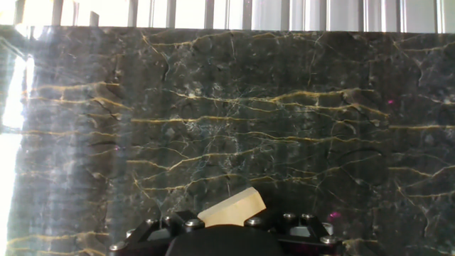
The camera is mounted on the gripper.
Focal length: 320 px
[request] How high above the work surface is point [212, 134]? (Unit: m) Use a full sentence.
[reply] Measured up from the work surface, point [212, 134] is at 0.000 m.
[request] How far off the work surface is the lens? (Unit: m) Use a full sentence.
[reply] The camera is 0.315 m above the work surface.
